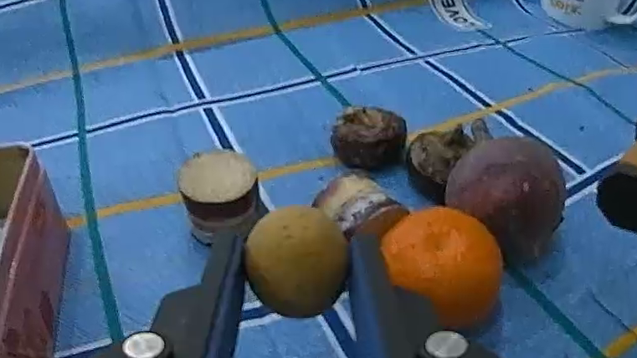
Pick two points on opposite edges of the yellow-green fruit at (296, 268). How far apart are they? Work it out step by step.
Physical span ≈ 2.6 cm
Edge pixels: (296, 207), (296, 317)
Apparent span = 317 − 207 = 110 px
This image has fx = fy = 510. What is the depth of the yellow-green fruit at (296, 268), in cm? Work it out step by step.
Distance = focal length × physical span / apparent span = 510 × 2.6 / 110 = 12.1 cm
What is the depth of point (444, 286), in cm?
15.3
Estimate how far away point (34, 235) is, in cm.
17.7
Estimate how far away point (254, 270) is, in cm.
11.1
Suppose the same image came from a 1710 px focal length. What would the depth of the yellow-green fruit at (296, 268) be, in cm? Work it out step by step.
Distance = focal length × physical span / apparent span = 1710 × 2.6 / 110 = 40.4 cm
